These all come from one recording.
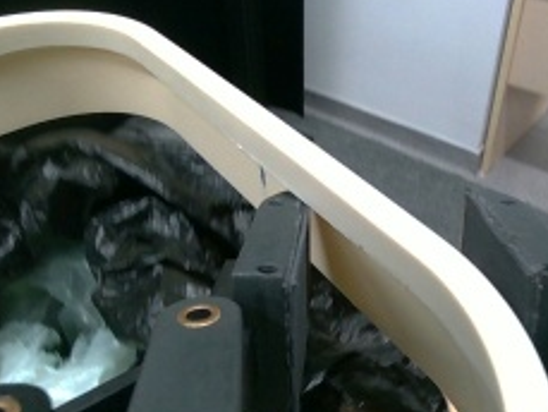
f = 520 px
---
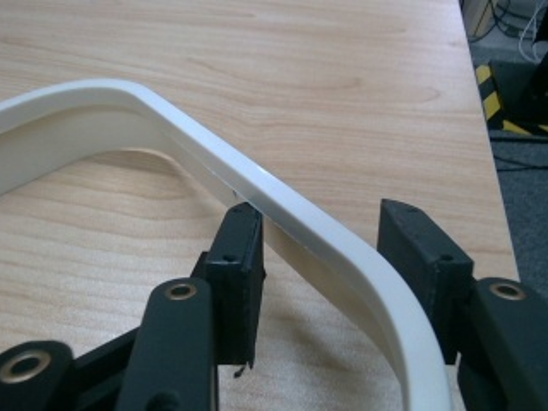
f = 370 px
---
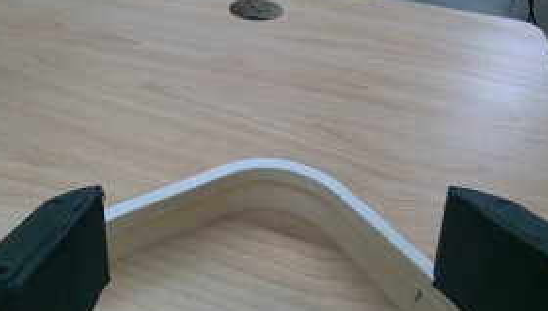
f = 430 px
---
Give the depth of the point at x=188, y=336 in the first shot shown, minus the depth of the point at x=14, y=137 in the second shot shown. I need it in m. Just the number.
-0.071
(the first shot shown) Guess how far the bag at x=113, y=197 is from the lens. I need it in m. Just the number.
0.133
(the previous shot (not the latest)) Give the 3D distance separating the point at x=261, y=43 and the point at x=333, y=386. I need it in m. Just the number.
0.191
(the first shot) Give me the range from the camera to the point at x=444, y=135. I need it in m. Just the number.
1.665
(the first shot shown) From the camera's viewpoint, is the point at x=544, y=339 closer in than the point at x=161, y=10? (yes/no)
yes
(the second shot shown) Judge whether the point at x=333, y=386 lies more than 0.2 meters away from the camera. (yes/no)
no
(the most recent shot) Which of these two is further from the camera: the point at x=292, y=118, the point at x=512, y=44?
point at x=512, y=44
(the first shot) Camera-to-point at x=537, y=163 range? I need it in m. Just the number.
1.630
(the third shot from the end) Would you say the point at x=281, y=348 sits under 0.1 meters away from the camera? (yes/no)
yes
